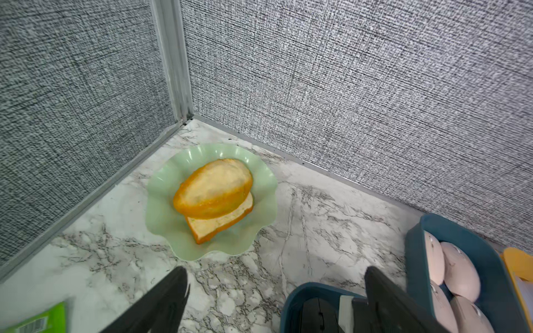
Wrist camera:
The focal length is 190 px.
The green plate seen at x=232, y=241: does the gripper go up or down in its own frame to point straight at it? down
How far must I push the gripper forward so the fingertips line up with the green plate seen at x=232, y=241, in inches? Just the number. 6.6
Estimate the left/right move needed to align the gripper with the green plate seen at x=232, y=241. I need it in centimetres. 6.7 to the left
